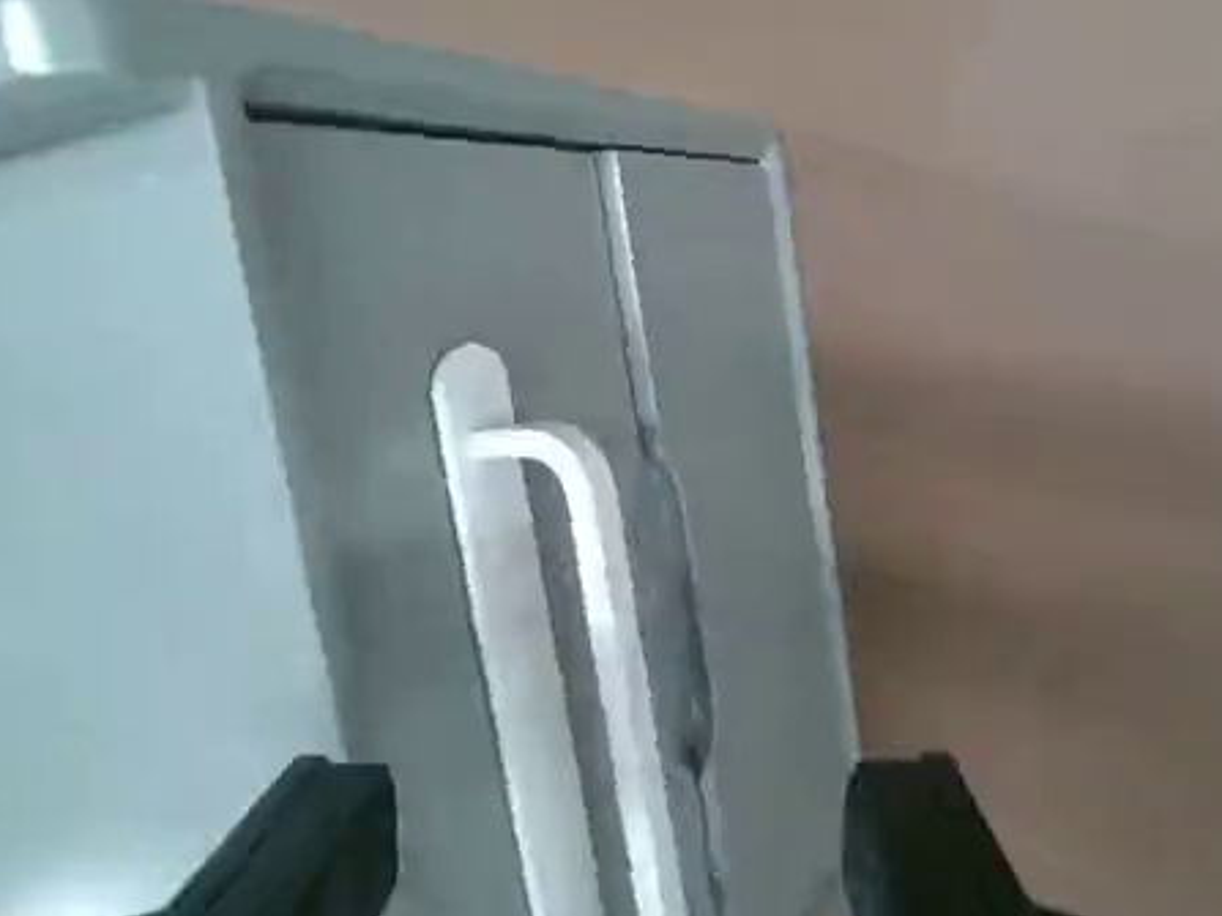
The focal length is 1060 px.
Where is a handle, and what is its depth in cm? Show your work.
Location: (482, 441)
Edge pixels: (492, 706), (645, 677)
Size in pixels = sqrt((645 - 492)^2 + (706 - 677)^2) = 156 px
True size ≈ 3.8 cm
Distance from the camera = focal length * true size / size in pixels = 1060 * 3.8 / 156 = 25.8 cm
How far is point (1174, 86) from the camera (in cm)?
41.6
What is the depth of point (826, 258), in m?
0.483
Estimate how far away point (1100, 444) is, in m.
0.453
